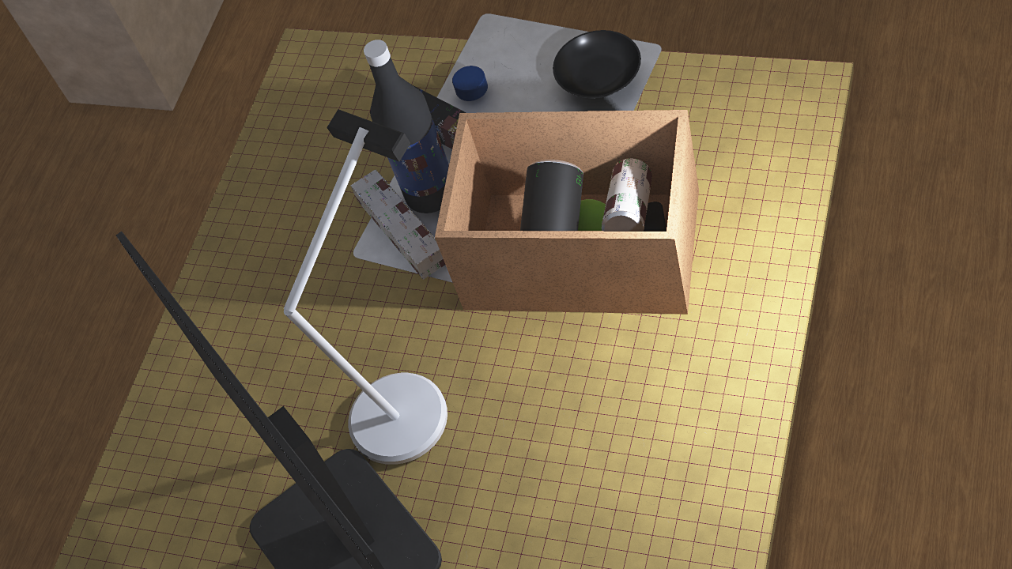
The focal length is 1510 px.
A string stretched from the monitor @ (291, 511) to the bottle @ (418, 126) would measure 0.52 m.
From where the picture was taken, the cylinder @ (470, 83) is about 2.22 m away.
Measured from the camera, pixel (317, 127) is 2.26 m away.
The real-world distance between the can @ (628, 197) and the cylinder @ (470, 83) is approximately 0.41 m.
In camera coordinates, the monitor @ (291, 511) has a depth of 1.89 m.
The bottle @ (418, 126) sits 1.99 m from the camera.
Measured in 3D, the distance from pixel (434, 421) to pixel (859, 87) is 1.68 m.
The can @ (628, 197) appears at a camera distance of 1.91 m.
